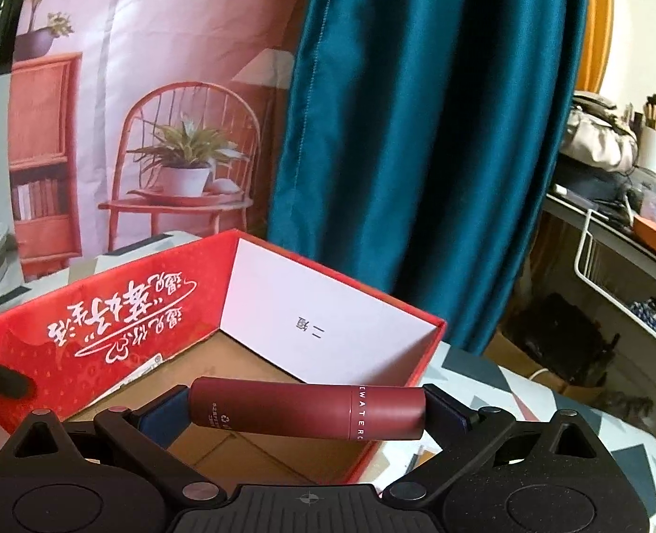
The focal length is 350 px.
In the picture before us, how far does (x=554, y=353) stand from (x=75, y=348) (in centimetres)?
95.3

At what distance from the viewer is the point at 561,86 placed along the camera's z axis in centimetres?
47.2

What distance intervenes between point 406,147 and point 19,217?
1.011 meters

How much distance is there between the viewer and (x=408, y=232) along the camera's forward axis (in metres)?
0.517

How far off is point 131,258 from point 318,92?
1.186 feet

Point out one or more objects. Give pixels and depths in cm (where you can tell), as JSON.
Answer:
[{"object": "teal curtain", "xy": [416, 164], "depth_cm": 46.2}, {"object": "white wire basket", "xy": [628, 296]}, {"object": "dark red tube", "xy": [275, 405], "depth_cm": 11.6}]

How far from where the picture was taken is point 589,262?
1.697ft

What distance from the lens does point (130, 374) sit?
283 millimetres

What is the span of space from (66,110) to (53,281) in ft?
2.088

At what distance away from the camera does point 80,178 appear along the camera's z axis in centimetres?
78.6

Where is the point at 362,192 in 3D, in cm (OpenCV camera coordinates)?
(4.9, -10.3, 48.3)

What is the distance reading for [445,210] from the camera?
509 mm

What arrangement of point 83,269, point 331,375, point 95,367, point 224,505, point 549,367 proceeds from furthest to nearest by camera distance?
point 549,367, point 83,269, point 331,375, point 95,367, point 224,505

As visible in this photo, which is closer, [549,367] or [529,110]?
[529,110]

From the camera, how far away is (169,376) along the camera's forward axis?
313 millimetres

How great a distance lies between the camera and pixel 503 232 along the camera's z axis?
1.779 feet

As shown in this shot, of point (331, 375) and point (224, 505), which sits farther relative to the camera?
point (331, 375)

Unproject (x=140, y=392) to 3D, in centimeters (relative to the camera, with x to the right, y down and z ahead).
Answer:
(-17.7, 11.6, 28.4)
